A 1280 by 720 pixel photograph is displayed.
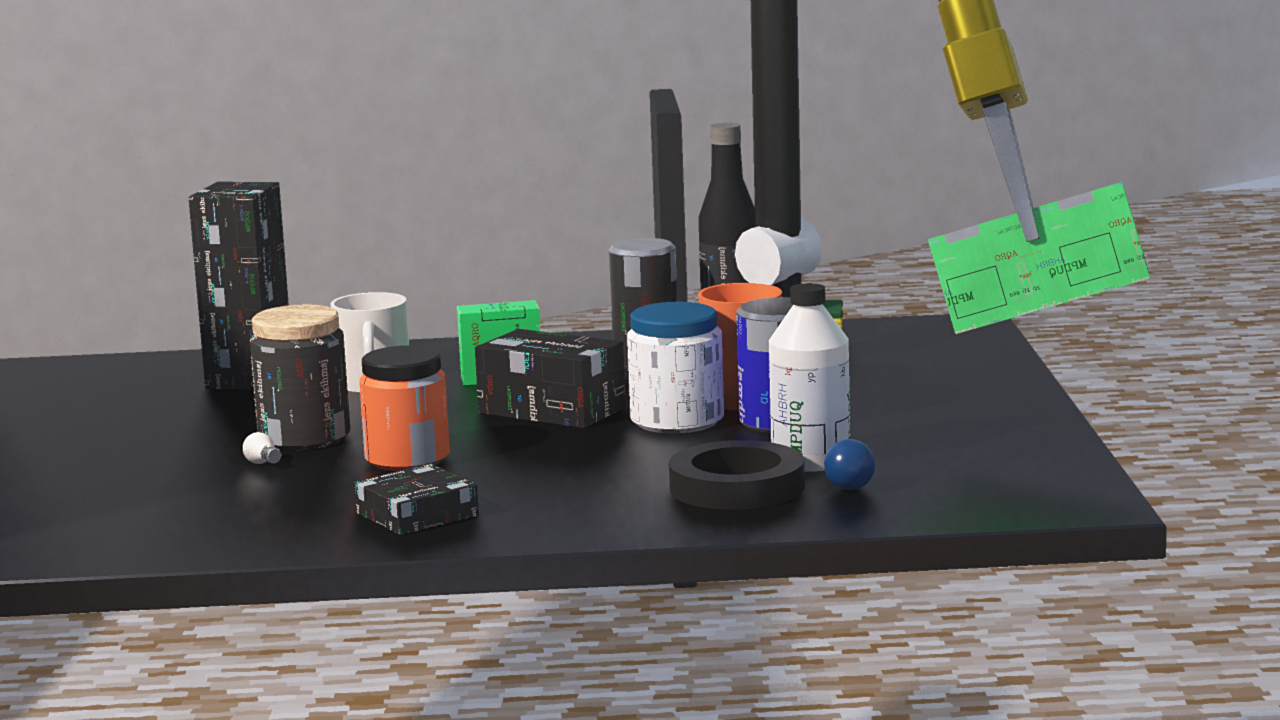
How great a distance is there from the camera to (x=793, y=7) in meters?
2.34

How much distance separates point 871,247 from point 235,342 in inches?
162.69

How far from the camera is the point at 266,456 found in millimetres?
2180

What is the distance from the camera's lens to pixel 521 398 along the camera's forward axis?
2303 mm

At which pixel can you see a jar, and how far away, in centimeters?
(300, 376), 221.9 centimeters

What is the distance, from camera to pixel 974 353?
247.2 centimetres

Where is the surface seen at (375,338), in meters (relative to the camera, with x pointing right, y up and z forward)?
(-0.257, 0.021, 2.406)

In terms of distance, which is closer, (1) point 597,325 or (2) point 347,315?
(2) point 347,315

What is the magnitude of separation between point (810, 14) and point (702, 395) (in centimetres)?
404.7

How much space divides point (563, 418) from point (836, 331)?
30.2 cm

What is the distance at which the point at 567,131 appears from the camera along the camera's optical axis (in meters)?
5.85

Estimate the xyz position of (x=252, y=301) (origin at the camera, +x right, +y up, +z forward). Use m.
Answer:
(-0.378, 0.057, 2.415)

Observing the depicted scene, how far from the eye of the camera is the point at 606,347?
90.40 inches

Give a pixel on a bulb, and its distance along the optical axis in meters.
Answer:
[260, 449], 2.189 meters

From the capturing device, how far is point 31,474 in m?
2.20

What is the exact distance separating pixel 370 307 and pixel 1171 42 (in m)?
4.80

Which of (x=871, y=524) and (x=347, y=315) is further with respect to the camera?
(x=347, y=315)

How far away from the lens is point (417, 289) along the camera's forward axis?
5.72m

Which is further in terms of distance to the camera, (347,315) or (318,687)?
(318,687)
